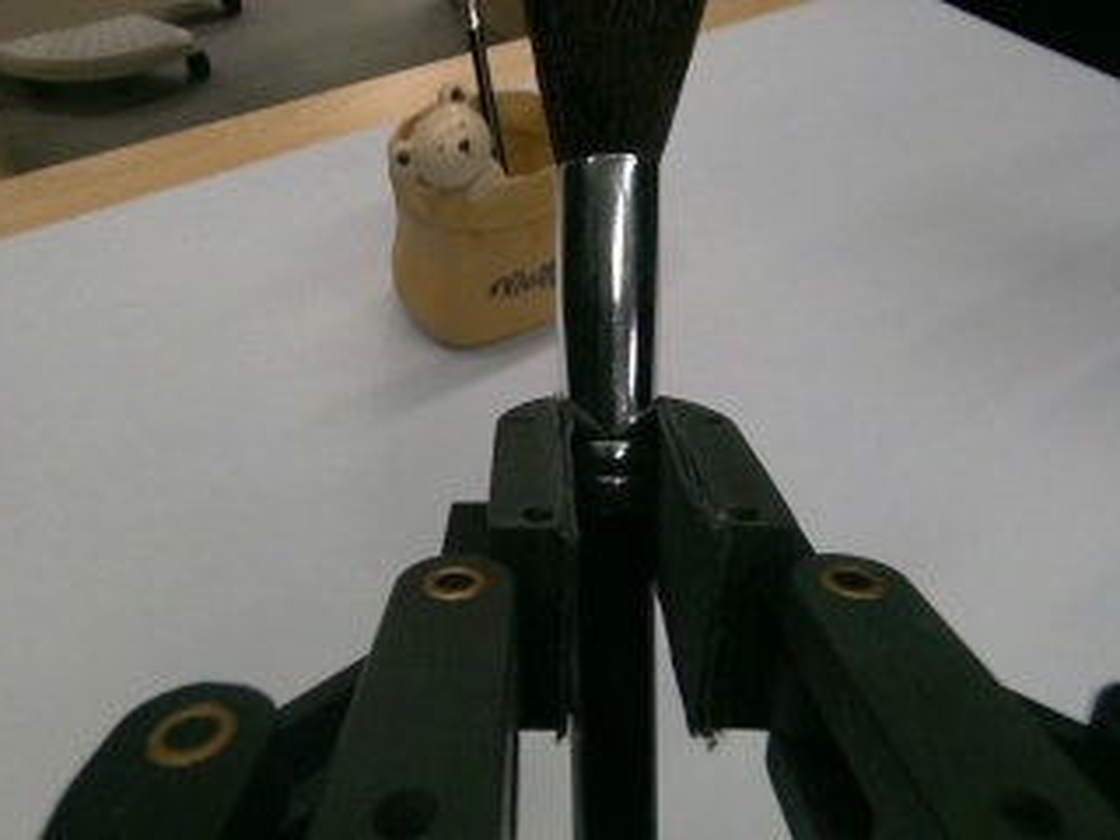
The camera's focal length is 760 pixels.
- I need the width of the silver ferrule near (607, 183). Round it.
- about 1 cm
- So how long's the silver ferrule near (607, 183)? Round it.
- about 3 cm
